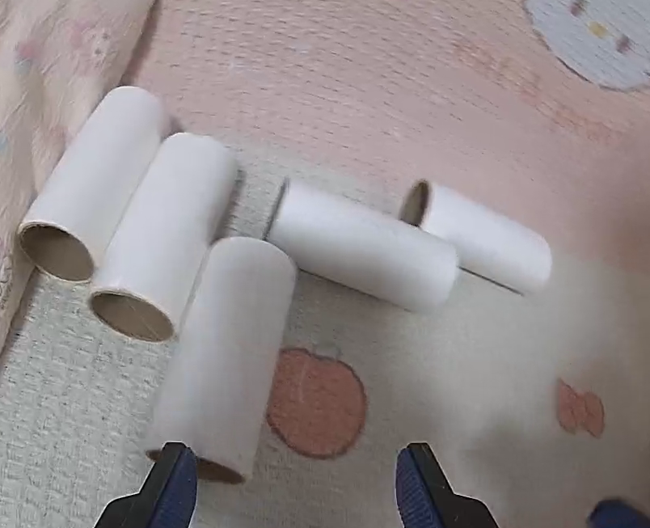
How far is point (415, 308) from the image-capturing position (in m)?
0.256

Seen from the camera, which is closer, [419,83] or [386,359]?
[386,359]

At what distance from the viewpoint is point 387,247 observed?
0.239m

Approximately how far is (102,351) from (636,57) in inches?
17.11

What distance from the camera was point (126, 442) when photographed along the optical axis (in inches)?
6.96

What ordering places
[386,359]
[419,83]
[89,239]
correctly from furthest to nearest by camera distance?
1. [419,83]
2. [386,359]
3. [89,239]

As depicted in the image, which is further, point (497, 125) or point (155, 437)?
point (497, 125)

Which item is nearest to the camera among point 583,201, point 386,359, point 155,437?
point 155,437

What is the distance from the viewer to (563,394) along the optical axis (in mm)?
286

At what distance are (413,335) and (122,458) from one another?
0.527 ft

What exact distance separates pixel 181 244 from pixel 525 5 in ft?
0.948

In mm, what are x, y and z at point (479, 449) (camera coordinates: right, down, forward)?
(82, 95, 240)

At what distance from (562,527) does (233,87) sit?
327mm

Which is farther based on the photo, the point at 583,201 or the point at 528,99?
the point at 583,201

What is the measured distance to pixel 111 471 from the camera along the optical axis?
168 mm

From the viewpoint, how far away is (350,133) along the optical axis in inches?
12.50

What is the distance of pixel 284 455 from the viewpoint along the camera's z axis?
19.9 cm

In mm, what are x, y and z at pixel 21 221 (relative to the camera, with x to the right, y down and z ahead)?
(-122, -21, 174)

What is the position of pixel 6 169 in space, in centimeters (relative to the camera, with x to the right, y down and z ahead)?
(-13.1, -4.4, 17.3)

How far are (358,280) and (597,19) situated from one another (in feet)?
0.943

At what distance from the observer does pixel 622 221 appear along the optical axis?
1.343 feet

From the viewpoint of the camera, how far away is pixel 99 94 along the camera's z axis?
0.227 m

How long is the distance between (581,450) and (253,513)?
212 mm
